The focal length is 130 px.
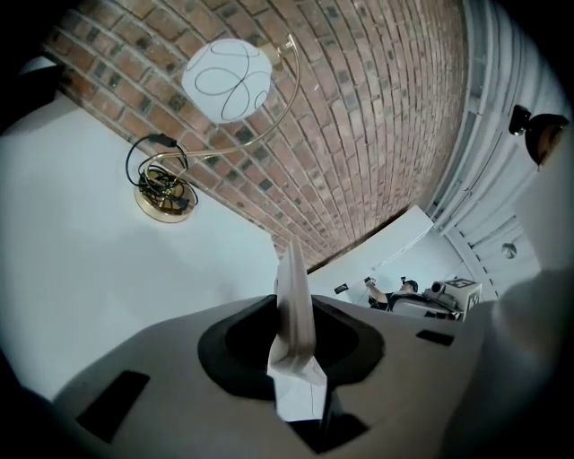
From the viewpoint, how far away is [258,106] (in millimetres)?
176

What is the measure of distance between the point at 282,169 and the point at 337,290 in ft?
3.833

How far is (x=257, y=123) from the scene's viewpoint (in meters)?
0.324

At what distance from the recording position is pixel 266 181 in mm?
486

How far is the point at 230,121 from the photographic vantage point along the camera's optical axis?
176 mm

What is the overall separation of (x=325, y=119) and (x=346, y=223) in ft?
2.399

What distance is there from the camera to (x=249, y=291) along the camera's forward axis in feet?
1.182

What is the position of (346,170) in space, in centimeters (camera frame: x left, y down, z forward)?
(-27.2, -26.3, 56.8)

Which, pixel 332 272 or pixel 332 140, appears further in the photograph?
pixel 332 272

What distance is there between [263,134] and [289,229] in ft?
1.747

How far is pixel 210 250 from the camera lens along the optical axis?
1.068 feet

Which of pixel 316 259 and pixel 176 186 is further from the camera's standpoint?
pixel 316 259

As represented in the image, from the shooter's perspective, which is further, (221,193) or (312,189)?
(312,189)

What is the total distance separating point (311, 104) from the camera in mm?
319

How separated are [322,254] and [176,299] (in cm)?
117.9

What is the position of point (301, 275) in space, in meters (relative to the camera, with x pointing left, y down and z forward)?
(-0.011, 0.036, 0.098)

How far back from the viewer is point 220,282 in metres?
0.296

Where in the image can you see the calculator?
(291, 283)
